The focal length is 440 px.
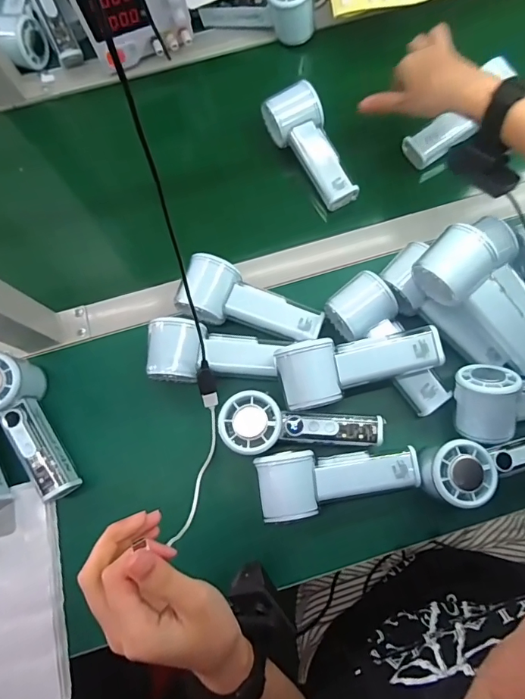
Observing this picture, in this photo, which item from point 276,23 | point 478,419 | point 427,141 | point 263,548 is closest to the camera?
point 478,419

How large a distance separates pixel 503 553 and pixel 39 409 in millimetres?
569

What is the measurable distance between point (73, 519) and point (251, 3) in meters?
0.656

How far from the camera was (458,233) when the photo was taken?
1.259 ft

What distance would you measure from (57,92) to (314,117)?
1.177 ft

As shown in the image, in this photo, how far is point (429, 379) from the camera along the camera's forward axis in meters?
0.428

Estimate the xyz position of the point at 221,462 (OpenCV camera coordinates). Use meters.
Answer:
(-0.040, 0.116, 0.460)

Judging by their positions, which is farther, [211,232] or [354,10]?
[211,232]

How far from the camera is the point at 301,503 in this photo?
1.333ft

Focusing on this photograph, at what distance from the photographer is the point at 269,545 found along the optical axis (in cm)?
44.6

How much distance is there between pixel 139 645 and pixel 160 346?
0.253 metres

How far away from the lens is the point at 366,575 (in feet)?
1.885

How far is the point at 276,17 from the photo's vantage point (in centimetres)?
56.4

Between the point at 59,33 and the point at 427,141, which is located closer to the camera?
the point at 427,141

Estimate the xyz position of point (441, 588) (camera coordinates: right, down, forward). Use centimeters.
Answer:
(20.7, 27.4, 49.8)

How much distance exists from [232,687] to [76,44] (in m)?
0.726

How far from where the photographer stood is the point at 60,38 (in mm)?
583

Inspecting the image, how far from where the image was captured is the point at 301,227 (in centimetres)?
84.5

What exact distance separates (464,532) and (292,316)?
35.5cm

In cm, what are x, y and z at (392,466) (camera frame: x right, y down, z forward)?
(12.5, 11.1, 41.2)

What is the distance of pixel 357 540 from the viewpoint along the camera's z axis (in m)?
0.435

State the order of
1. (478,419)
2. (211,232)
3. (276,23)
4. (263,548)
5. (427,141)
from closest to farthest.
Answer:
1. (478,419)
2. (263,548)
3. (427,141)
4. (276,23)
5. (211,232)

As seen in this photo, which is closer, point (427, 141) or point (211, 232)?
point (427, 141)
